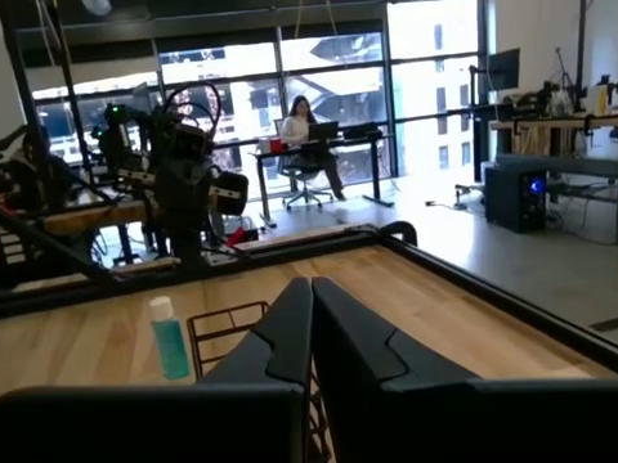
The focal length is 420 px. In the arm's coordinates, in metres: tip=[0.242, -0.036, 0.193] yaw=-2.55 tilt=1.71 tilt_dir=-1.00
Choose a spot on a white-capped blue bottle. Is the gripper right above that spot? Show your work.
White-capped blue bottle: pixel (166, 322)
Spot straight below the gripper: below the image
Error right in the image ≈ -0.151 m
Error up in the image ≈ 0.313 m
Image right, in the arm's axes = (cos(yaw), sin(yaw)) = (cos(-2.55), sin(-2.55)) = (-0.830, -0.558)
Image up, in the arm's axes = (-sin(yaw), cos(yaw)) = (0.558, -0.830)
Move = error right · image right + error up · image up = -0.151 · (-0.830, -0.558) + 0.313 · (0.558, -0.830) = (0.300, -0.176) m
Goal = tip + move = (0.242, -0.036) + (0.300, -0.176) = (0.542, -0.212) m
Length of the move = √(0.300² + (-0.176)²) = 0.348 m
Lined up (within 0.02 m)? 0.348 ≥ 0.02, so no
